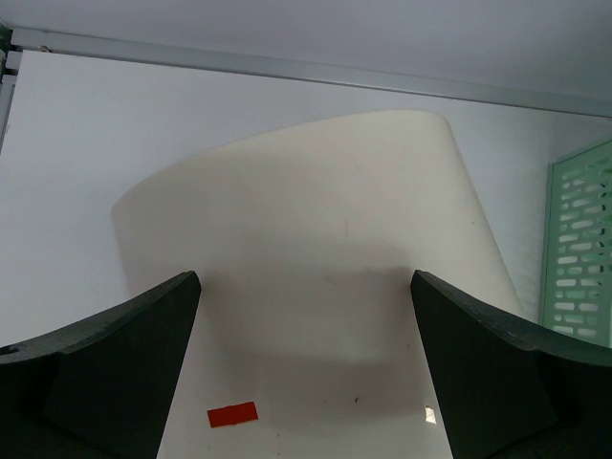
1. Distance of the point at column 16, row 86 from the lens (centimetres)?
39.7 cm
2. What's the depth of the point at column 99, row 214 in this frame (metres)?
0.383 m
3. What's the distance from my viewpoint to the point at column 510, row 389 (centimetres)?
7.7 cm
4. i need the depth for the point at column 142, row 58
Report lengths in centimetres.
41.9 cm
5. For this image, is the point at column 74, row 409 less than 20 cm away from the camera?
yes
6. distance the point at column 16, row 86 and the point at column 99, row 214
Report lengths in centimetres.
16.9 cm
